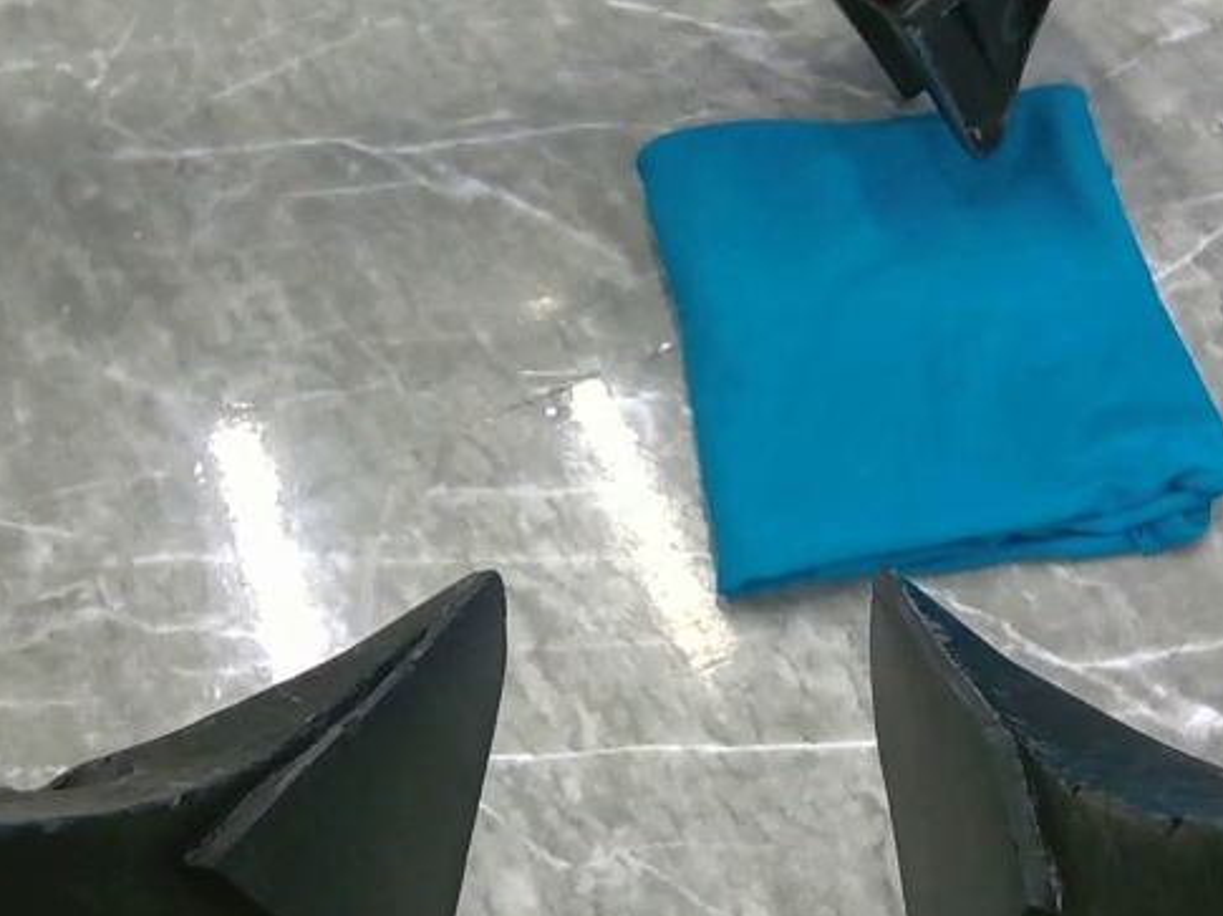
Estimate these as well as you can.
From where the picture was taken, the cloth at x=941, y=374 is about 0.411 meters away.
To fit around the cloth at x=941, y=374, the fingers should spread 0.210 meters.
